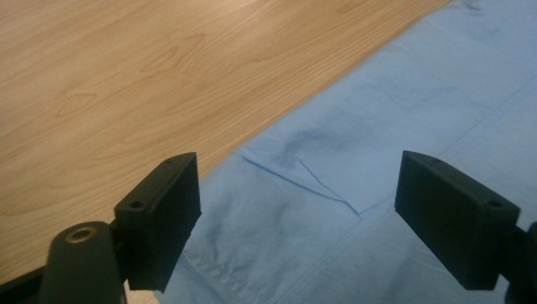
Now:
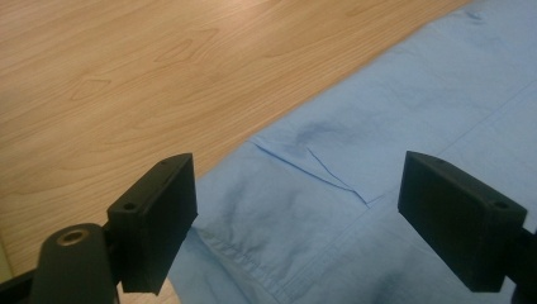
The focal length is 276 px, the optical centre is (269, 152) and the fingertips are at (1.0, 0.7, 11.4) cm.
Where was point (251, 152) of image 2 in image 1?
[237, 165]
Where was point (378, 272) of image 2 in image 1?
[371, 288]
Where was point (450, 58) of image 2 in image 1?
[447, 54]
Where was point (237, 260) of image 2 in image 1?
[223, 280]
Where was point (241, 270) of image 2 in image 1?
[227, 290]
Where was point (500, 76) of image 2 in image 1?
[501, 71]
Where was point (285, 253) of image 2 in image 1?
[273, 272]
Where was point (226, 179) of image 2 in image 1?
[210, 195]
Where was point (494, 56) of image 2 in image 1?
[494, 49]
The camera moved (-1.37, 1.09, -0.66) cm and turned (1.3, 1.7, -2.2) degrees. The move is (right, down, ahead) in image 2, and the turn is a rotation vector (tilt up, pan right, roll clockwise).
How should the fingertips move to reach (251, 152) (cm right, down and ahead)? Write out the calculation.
Match in image 1: (237, 165)
Lens distortion: small
Without the rotation = (237, 165) rotated by (-1.3, -1.7, 2.2) degrees = (228, 170)
Shift in x = 228 - 251 = -23 px
Pixels from centre = 228 - 269 = -41 px
Depth = (focal length * move right - pixels from centre * move ahead) / shift = (276 * (-1.37) - (-41) * (-0.66)) / (-23) = (-378.12 - 27.06) / (-23) = -405.18 / (-23) = 17.6 cm
Right of the camera = (x - centre x) * depth / focal length = (251 - 269) * 17.6 / 276 = -1.1 cm
Down from the camera = (y - centre y) * depth / focal length = (152 - 152) * 17.6 / 276 = 0.0 cm
Offset = (right, down, depth) - fingertips = (-1.1, 0.0, 17.6) - (1.0, 0.7, 11.4) = (-2.1, -0.7, 6.2) cm
Between the fingers? no
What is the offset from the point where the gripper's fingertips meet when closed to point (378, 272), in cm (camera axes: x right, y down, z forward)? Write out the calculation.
Match in image 1: (371, 288)
Lens distortion: small
Without the rotation = (371, 288) rotated by (-1.3, -1.7, 2.2) degrees = (358, 298)
Shift in y = 298 - 272 = 26 px
Pixels from centre = 298 - 152 = 146 px
Depth = (focal length * move down - pixels from centre * move ahead) / shift = (276 * 1.09 - 146 * (-0.66)) / 26 = (300.84 - (-96.36)) / 26 = 397.2 / 26 = 15.3 cm
Right of the camera ~ 6.1 cm
Down from the camera ~ 6.8 cm
Offset = (right, down, depth) - fingertips = (6.1, 6.8, 15.3) - (1.0, 0.7, 11.4) = (5.1, 6.1, 3.9) cm
Between the fingers? no
